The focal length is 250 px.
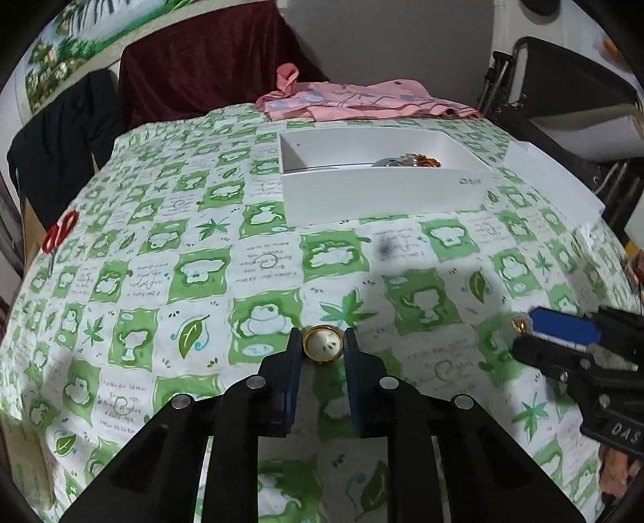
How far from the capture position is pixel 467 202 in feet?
0.635

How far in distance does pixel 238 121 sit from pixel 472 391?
0.498 meters

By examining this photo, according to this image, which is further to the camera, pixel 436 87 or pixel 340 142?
pixel 436 87

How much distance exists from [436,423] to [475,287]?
113 mm

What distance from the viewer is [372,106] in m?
0.360

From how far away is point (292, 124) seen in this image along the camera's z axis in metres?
0.334

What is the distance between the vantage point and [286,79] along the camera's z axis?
43.1 cm

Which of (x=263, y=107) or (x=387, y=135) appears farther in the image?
(x=263, y=107)

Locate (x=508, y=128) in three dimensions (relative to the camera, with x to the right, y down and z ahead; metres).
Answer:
(0.560, -0.439, 0.492)

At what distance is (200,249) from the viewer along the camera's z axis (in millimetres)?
170

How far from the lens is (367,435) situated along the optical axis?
0.065m

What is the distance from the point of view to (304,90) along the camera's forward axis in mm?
535

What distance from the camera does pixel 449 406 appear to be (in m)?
0.066

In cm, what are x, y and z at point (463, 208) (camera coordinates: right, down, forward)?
(13.1, -6.1, 19.9)

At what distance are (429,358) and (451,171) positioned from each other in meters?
0.143

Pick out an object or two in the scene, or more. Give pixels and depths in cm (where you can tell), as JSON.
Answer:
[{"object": "round gold-rimmed white ring", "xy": [323, 344]}, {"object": "open white cardboard box", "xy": [378, 189], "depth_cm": 17.2}]

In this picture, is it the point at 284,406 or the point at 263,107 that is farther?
the point at 263,107

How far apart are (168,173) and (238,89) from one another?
340 mm
